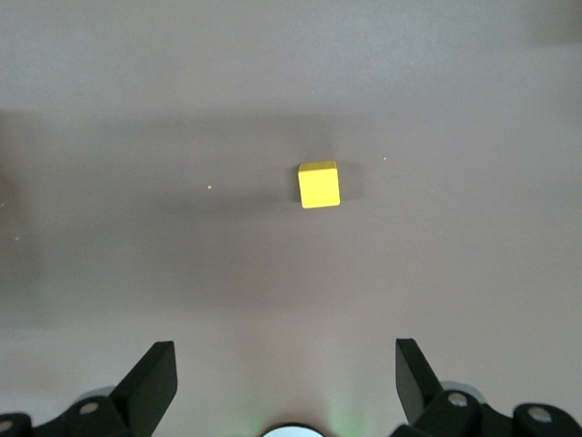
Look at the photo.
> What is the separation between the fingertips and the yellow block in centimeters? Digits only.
32.4
